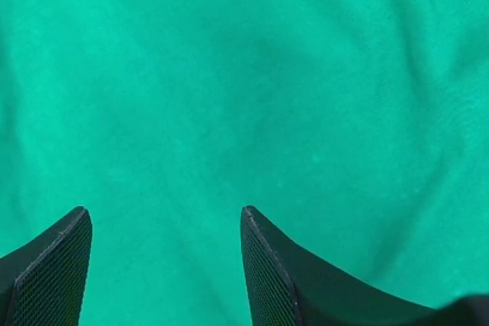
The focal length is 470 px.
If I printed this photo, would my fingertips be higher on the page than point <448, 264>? Yes.
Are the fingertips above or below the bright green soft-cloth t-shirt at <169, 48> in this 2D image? Below.
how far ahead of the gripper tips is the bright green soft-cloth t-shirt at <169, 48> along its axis Approx. 11.2 cm.
